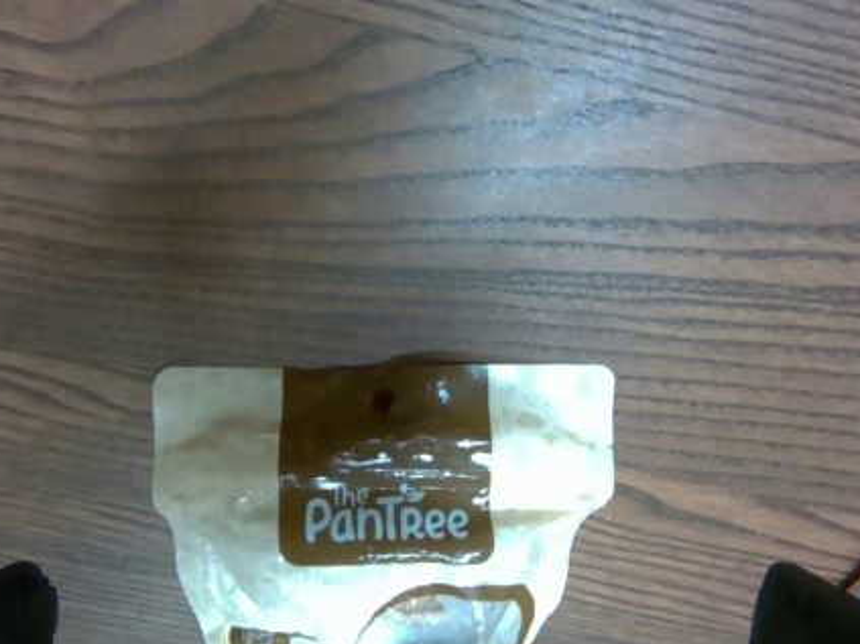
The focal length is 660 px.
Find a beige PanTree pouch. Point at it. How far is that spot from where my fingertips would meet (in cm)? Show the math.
Where the fingertips would meet: pixel (386, 601), depth ≈ 9.5 cm
Beige PanTree pouch: pixel (379, 490), depth ≈ 21.5 cm
Forward = object depth - fingertip depth = 21.5 - 9.5 = 12.0 cm
Right of the fingertips ≈ -0.4 cm
Down from the fingertips ≈ 0.6 cm
Distance = sqrt(forward^2 + right^2 + down^2) = sqrt(12.0^2 + (-0.4)^2 + 0.6^2) = 12.0 cm
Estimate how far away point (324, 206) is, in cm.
20.9
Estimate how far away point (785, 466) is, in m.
0.238
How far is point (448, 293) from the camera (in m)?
0.218
